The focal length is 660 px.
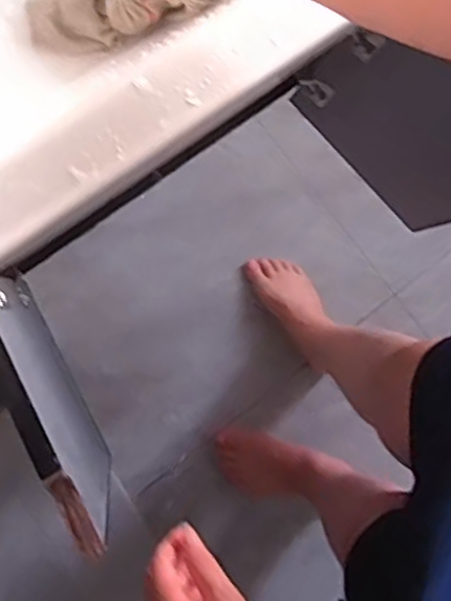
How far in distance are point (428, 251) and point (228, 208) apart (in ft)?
1.20

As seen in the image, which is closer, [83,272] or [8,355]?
[8,355]

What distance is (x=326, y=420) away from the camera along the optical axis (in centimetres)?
119.5

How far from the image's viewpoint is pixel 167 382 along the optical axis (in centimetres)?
120.8

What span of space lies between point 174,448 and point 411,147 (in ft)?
2.15

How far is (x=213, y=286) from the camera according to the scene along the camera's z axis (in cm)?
122.3

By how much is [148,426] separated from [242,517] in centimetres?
20.3

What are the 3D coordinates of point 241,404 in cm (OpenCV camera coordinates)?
(2.1, 16.7, 122.9)

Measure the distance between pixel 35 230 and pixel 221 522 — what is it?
86.6cm

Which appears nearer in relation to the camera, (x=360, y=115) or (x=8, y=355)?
(x=8, y=355)

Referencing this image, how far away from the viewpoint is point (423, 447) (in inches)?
29.14

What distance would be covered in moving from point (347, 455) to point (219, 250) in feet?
1.26

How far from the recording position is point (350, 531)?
3.271 ft

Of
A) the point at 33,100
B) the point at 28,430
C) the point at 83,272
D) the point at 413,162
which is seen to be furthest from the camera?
the point at 83,272

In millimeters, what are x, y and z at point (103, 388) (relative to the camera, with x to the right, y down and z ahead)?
(-214, 144, 1174)

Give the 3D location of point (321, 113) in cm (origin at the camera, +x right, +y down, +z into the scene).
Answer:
(13.4, -26.0, 91.0)

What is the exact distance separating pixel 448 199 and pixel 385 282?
45.2cm

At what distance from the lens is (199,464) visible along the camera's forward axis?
3.950ft

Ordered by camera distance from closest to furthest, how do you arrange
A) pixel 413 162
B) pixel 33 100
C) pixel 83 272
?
pixel 33 100, pixel 413 162, pixel 83 272

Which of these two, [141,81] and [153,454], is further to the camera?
[153,454]

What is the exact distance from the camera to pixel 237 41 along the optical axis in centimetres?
44.5

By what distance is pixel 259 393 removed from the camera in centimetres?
123.5

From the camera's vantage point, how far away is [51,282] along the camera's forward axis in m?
1.14
